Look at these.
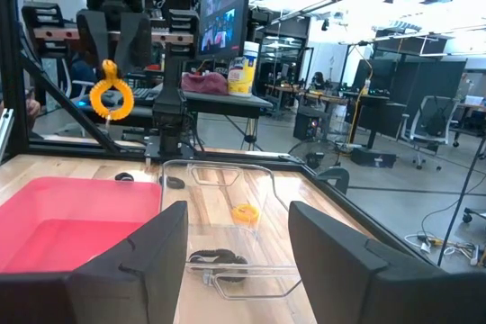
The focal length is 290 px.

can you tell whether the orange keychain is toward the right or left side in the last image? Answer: Left.
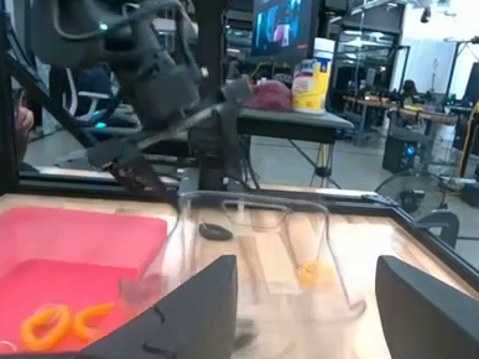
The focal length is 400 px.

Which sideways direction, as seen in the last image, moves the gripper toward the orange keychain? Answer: Left.
